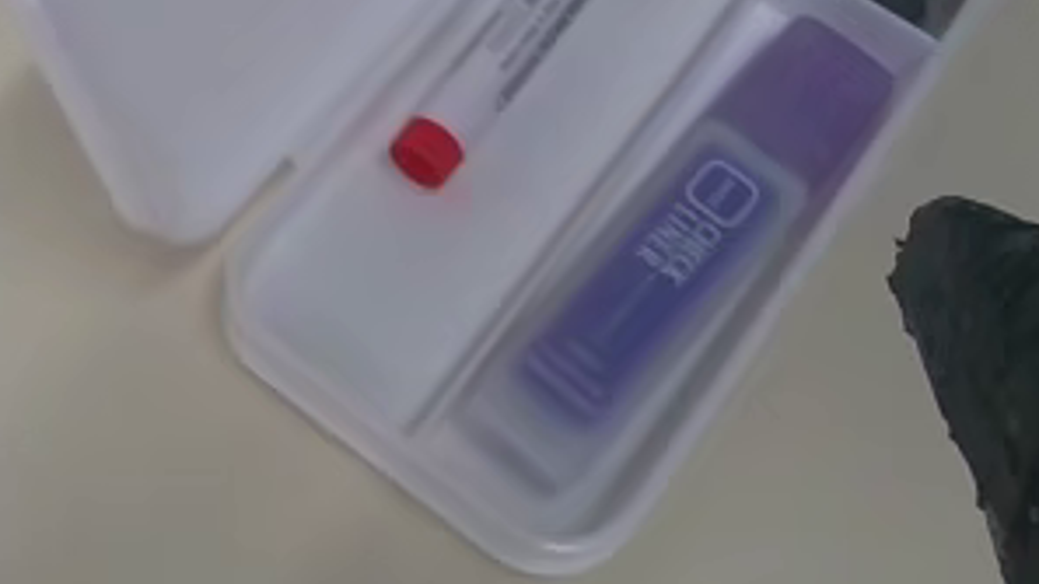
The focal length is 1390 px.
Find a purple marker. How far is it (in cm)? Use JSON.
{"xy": [795, 120], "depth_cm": 26.4}
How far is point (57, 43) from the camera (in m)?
0.201
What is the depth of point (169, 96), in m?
0.229
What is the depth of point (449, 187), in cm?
27.0
